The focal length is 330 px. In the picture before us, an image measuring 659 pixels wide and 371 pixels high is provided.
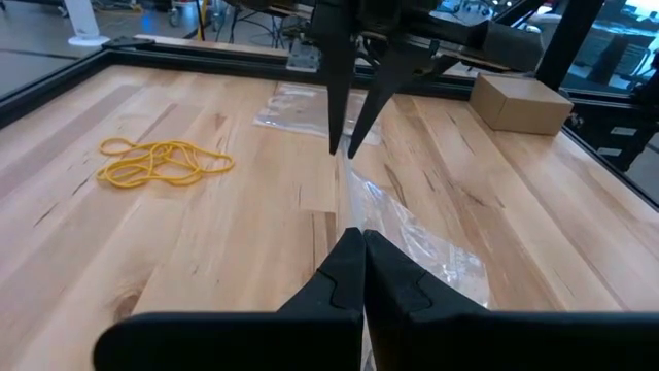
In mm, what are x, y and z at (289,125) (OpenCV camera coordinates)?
(-55, -83, 433)

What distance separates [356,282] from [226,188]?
271 millimetres

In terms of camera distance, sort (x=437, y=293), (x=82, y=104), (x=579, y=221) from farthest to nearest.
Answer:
(x=82, y=104)
(x=579, y=221)
(x=437, y=293)

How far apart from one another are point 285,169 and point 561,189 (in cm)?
31.7

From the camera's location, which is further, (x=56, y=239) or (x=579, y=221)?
(x=579, y=221)

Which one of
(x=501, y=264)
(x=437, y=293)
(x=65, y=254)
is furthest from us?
(x=501, y=264)

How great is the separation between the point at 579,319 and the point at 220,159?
13.94 inches

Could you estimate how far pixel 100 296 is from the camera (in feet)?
0.70

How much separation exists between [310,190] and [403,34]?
0.18 meters

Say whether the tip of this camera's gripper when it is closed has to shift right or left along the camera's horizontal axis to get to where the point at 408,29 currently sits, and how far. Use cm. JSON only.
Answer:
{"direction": "right", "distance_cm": 3.2}

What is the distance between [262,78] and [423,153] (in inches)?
11.85

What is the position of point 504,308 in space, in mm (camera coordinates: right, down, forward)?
(126, 87, 242)

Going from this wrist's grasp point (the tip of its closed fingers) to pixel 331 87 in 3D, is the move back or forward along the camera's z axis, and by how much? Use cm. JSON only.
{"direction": "forward", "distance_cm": 9.1}

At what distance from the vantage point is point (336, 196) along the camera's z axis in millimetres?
327

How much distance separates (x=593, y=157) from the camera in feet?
1.51

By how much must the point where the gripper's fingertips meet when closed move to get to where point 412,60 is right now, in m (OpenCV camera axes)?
(0.036, -0.094, 0.083)

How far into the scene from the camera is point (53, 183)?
0.965 ft

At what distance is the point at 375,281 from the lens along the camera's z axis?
0.08m

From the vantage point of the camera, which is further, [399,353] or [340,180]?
[340,180]

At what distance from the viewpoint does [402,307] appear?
62mm

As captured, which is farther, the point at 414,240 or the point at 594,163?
the point at 594,163

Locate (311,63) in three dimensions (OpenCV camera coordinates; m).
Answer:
(-0.036, -0.216, 0.571)

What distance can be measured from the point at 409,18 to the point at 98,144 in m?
0.34

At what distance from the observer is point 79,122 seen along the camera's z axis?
382 millimetres

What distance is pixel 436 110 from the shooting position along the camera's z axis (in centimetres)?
52.8

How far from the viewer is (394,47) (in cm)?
19.0

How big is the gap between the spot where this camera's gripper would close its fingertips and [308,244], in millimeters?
166
